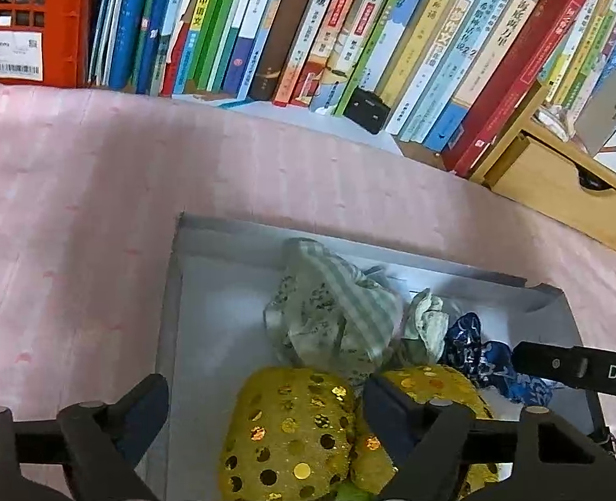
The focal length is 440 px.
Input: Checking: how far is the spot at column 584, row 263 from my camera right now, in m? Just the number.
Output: 0.430
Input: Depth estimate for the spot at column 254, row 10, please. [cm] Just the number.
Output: 31.1
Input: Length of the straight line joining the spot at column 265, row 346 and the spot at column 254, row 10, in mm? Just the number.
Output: 254
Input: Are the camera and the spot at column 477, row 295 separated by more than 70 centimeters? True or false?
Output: false
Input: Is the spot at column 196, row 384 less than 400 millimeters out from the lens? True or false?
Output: true
